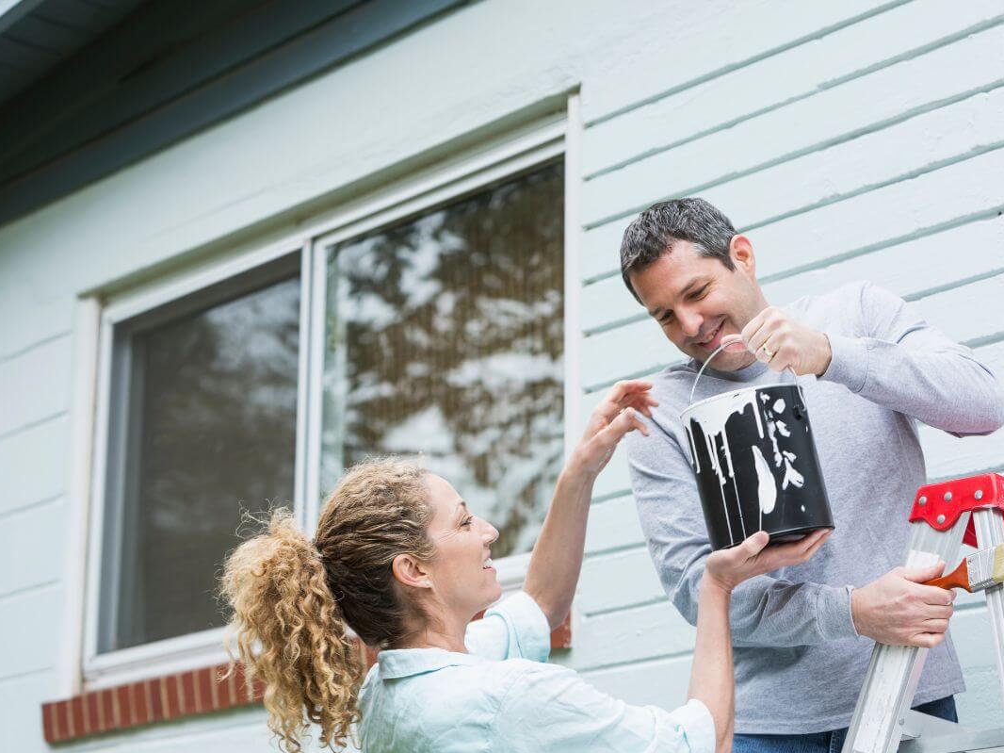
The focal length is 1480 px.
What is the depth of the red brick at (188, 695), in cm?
452.7
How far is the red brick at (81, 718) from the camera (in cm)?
483.6
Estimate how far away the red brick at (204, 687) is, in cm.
447.7
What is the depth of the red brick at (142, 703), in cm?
468.8
